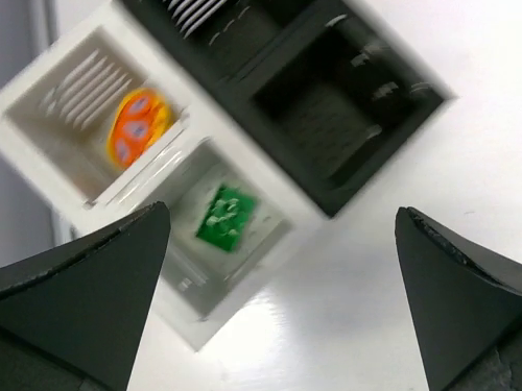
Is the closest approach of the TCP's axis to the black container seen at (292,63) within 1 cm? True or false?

false

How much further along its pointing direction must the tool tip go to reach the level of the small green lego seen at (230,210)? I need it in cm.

9.8

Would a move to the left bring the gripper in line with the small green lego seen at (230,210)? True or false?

true

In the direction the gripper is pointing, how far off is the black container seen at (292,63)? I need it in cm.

13.0

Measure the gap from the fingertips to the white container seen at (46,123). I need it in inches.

8.2

